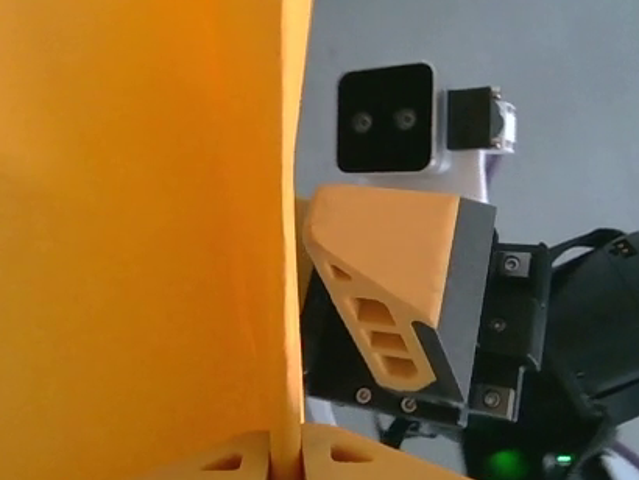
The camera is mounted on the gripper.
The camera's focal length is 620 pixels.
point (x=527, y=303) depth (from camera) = 200 mm
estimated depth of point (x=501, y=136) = 229 mm
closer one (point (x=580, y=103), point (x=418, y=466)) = point (x=418, y=466)
